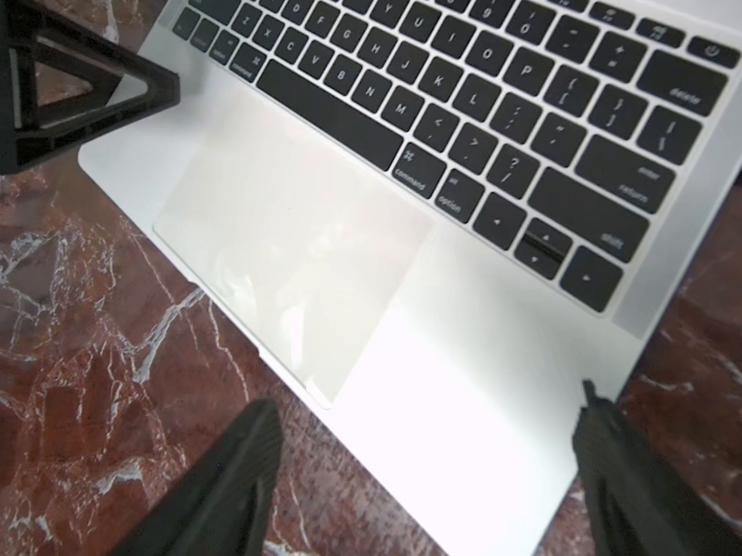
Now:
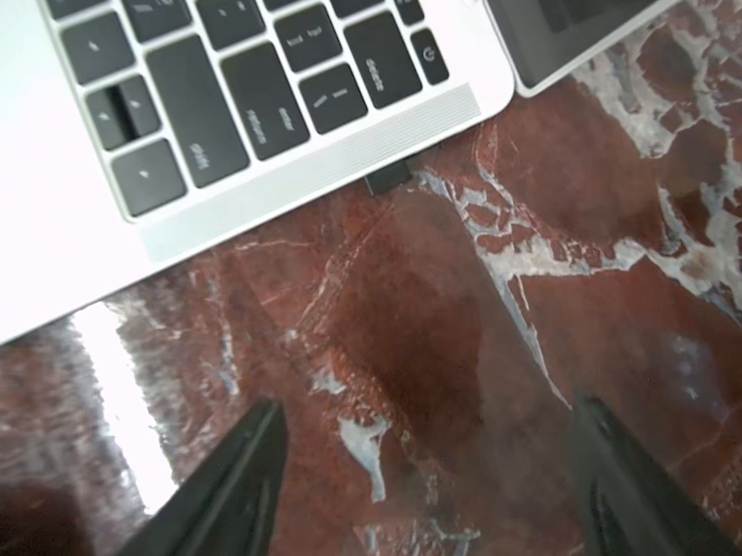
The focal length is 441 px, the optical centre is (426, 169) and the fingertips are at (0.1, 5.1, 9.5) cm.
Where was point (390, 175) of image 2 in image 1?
out of view
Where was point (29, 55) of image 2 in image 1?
[467, 254]
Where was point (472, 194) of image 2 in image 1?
out of view
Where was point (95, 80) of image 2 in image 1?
[512, 241]
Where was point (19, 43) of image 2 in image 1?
[458, 252]
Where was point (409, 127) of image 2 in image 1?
out of view
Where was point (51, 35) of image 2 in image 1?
[470, 233]
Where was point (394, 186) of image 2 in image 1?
out of view
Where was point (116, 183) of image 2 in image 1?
[572, 296]
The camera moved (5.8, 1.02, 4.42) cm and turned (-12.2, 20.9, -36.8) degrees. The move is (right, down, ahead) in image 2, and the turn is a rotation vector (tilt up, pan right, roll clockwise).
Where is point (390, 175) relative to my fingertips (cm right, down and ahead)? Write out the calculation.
Same point in image 1: out of view, so can't triangulate
Depth ~ 14.1 cm
Right of the camera = (x - centre x) * depth / focal length = (390 - 426) * 14.1 / 441 = -1.2 cm
Down from the camera = (y - centre y) * depth / focal length = (175 - 169) * 14.1 / 441 = 0.2 cm
Offset = (right, down, depth) - fingertips = (-1.2, 0.2, 14.1) - (0.1, 5.1, 9.5) = (-1.3, -4.9, 4.6) cm
Between the fingers? no
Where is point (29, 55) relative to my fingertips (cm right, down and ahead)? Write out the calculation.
Same point in image 1: (467, 254)
Lens distortion: small
With the camera's turn undone = (467, 254) rotated by (12.2, -20.9, 36.8) degrees = (282, 122)
Disparity in x = 282 - 29 = 253 px
Pixels from centre = 282 - 426 = -144 px
Depth = (focal length * move right - pixels from centre * move ahead) / disparity = (441 * 5.8 - (-144) * 4.42) / 253 = (2557.8 - (-636.48)) / 253 = 3194.28 / 253 = 12.6 cm
Right of the camera ~ -11.4 cm
Down from the camera ~ -3.0 cm
Offset = (right, down, depth) - fingertips = (-11.4, -3.0, 12.6) - (0.1, 5.1, 9.5) = (-11.5, -8.1, 3.1) cm
Between the fingers? no
